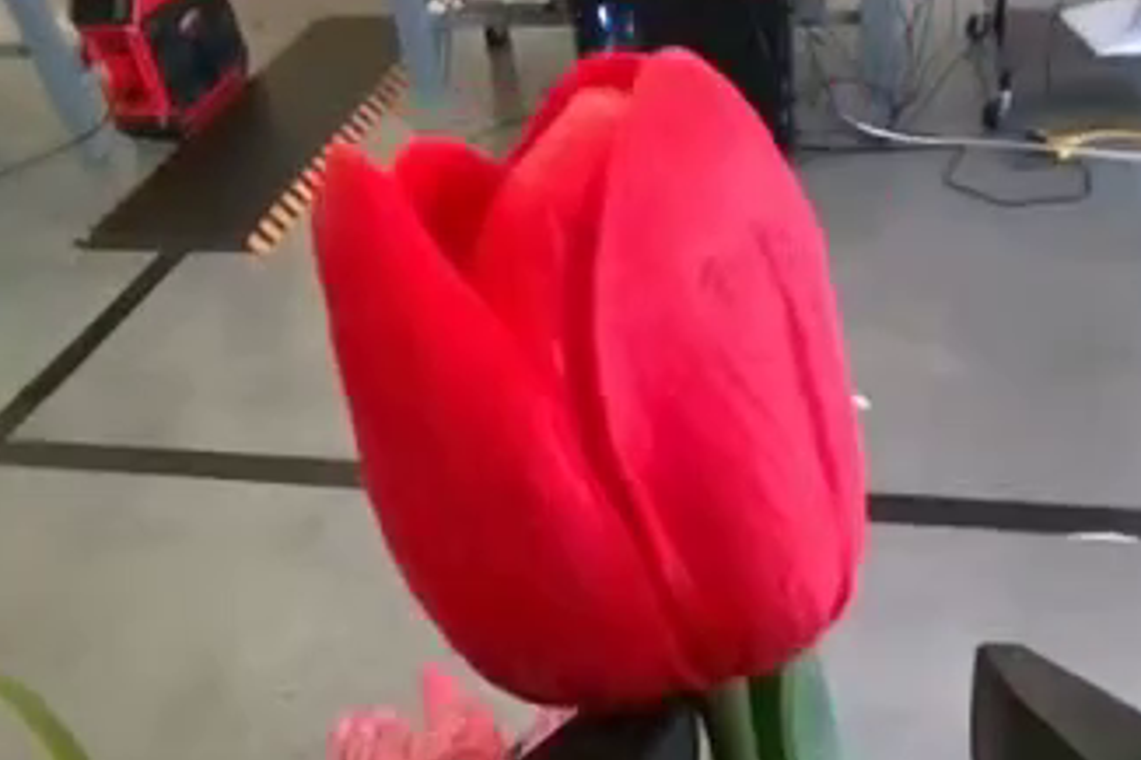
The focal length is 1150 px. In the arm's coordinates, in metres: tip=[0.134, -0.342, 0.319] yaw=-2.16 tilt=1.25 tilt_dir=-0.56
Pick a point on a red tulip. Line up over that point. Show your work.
Red tulip: at (596, 387)
Going straight down, the gripper lands at: (825, 711)
Error right in the image ≈ -0.016 m
Error up in the image ≈ -0.001 m
Image right, in the arm's axes = (cos(yaw), sin(yaw)) = (cos(-2.16), sin(-2.16)) = (-0.556, -0.831)
Image up, in the arm's axes = (-sin(yaw), cos(yaw)) = (0.831, -0.556)
Move = error right * image right + error up * image up = -0.016 * (-0.556, -0.831) + (-0.001) * (0.831, -0.556) = (0.008, 0.014) m
New position = tip + move = (0.134, -0.342) + (0.008, 0.014) = (0.142, -0.328) m
Distance to move = sqrt(0.008^2 + 0.014^2) = 0.016 m
Already lined up (within 0.02 m)? 0.016 < 0.02, so yes
